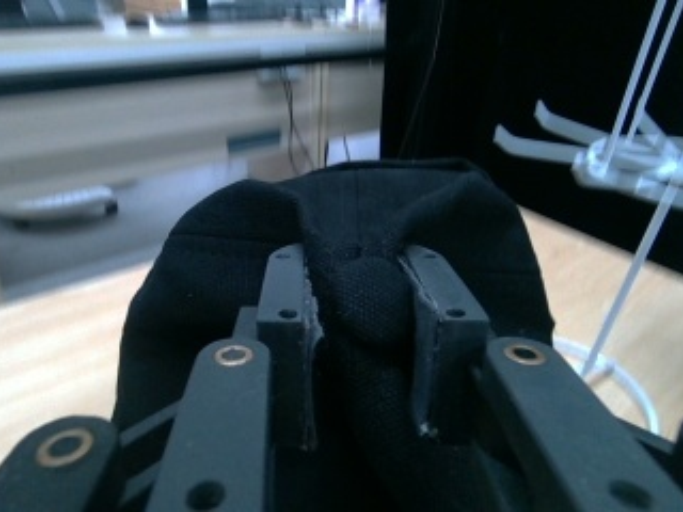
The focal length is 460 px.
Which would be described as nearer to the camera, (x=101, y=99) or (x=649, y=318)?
(x=649, y=318)

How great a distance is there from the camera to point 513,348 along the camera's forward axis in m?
0.07

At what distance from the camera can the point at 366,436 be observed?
3.59 inches

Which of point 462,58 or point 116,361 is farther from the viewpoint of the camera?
point 462,58

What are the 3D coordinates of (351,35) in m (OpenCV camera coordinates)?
(0.030, -0.727, 1.520)

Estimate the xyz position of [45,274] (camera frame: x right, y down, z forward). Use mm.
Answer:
(-923, 57, 1366)

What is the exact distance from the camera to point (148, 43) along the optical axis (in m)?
1.22

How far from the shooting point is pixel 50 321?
420 millimetres

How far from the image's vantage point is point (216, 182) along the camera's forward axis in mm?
2025

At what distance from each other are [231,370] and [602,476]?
0.05m

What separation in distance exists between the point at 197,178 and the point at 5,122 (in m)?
0.99

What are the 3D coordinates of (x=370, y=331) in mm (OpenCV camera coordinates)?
(5, 15, 91)

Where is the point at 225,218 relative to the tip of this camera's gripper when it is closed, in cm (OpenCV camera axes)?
(-3.8, -1.8, 2.9)

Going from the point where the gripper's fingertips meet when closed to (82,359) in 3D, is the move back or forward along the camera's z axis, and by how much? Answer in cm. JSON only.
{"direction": "forward", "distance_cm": 26.9}

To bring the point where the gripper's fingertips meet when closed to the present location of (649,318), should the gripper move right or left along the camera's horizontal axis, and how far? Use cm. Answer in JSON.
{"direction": "right", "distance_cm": 31.1}

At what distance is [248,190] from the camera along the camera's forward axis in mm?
140

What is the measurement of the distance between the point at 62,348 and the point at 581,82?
1.08 metres

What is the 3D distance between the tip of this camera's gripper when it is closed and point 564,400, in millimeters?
59

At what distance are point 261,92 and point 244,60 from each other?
138 millimetres

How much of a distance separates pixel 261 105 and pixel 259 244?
1.49 meters

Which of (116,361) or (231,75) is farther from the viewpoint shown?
(231,75)

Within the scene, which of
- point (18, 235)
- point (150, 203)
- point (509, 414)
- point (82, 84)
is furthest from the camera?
point (150, 203)

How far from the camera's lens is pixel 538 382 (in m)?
0.07

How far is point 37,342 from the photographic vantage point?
395mm

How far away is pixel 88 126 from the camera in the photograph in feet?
3.98

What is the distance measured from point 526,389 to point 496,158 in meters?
1.29

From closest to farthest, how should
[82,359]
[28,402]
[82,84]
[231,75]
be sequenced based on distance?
[28,402] < [82,359] < [82,84] < [231,75]
